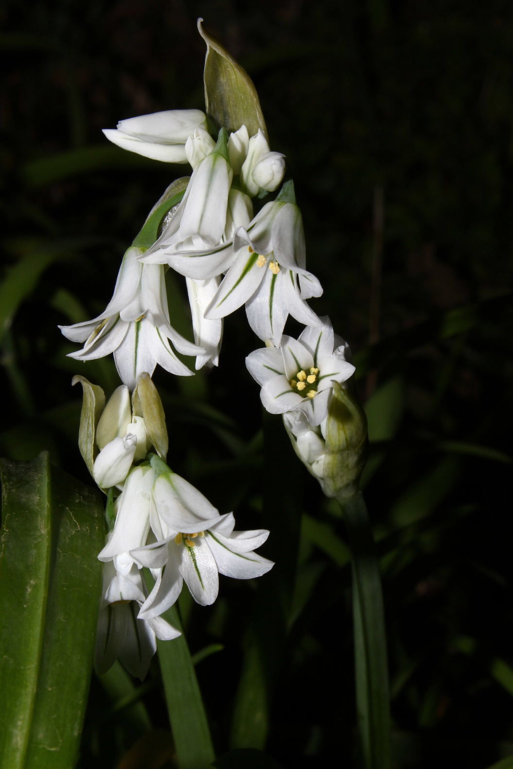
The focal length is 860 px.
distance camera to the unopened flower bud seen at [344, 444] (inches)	4.7
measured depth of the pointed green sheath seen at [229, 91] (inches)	5.0
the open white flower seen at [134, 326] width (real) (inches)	0.8
